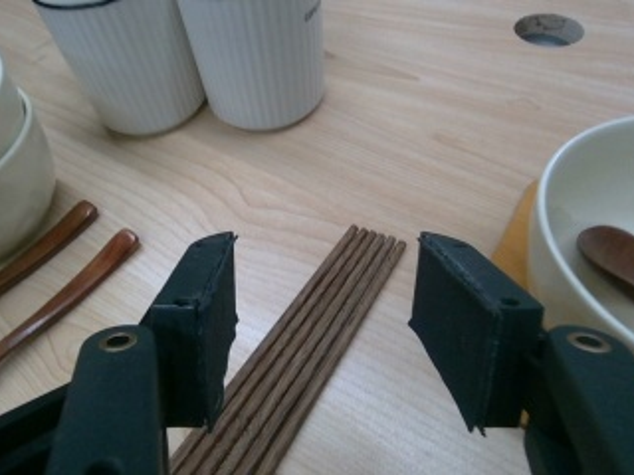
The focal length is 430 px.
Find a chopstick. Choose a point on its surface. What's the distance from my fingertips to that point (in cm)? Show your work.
Where the fingertips would meet: at (323, 262), depth ≈ 11.2 cm
Chopstick: at (278, 382), depth ≈ 19.1 cm
Ahead = object depth - fingertip depth = 19.1 - 11.2 = 7.9 cm
Right of the fingertips ≈ -1.4 cm
Down from the fingertips ≈ 5.8 cm
Total distance = sqrt(ahead^2 + right^2 + down^2) = sqrt(7.9^2 + (-1.4)^2 + 5.8^2) = 9.9 cm
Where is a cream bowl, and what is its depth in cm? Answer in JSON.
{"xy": [629, 175], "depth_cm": 18.6}
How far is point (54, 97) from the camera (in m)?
0.355
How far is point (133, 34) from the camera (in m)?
0.248
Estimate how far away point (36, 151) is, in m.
0.234
